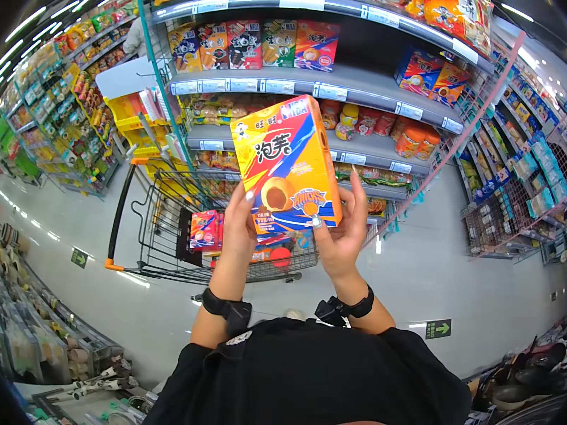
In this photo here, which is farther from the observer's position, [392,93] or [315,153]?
[392,93]

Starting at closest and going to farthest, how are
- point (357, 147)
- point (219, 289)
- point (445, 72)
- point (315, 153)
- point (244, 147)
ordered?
point (315, 153) → point (244, 147) → point (219, 289) → point (445, 72) → point (357, 147)

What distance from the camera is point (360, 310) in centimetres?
31.8

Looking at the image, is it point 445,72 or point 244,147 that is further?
point 445,72

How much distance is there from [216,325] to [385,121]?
33.23 inches

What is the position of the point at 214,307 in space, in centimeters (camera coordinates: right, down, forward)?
(-11.1, 15.1, 31.4)

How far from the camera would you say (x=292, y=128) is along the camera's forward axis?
0.788 feet

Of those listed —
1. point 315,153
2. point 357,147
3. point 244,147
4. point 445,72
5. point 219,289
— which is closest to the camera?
point 315,153

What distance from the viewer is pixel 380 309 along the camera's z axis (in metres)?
0.338

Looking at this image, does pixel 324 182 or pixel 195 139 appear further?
pixel 195 139

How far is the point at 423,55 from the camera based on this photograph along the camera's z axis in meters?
0.420

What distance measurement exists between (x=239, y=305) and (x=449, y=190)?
2306 millimetres

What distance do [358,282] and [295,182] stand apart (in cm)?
17.6

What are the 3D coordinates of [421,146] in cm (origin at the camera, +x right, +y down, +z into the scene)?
(52.6, -25.1, 68.7)

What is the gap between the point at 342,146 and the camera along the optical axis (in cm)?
74.0

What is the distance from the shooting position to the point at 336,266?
0.270 m

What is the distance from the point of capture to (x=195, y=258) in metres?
0.882

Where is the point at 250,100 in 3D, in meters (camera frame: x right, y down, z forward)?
(-0.129, -0.424, 0.749)

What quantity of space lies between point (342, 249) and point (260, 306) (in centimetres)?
129.2

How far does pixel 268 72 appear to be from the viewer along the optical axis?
0.534m

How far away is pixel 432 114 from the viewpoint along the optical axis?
50.7cm

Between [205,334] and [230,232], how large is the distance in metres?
0.185

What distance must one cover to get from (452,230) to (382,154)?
1.514 meters
